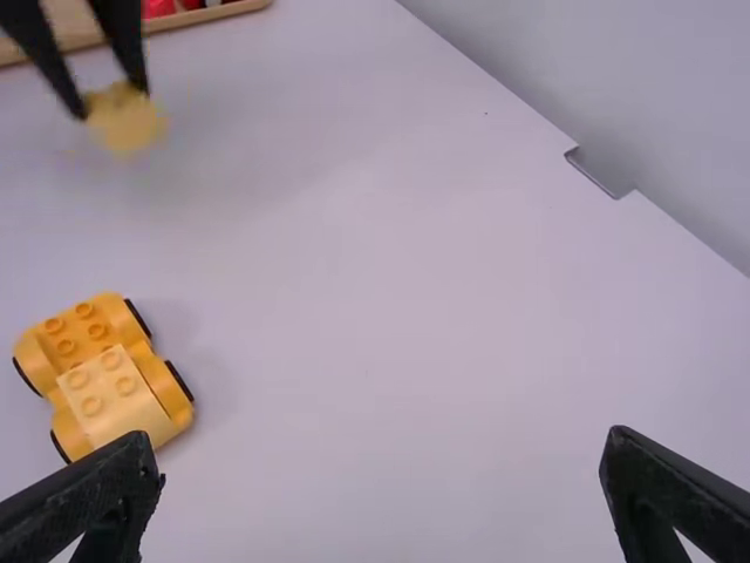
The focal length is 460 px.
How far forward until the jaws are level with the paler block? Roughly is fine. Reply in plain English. The paler block: 4 in.
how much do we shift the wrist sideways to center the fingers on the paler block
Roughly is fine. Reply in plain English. Roughly 5 in left.
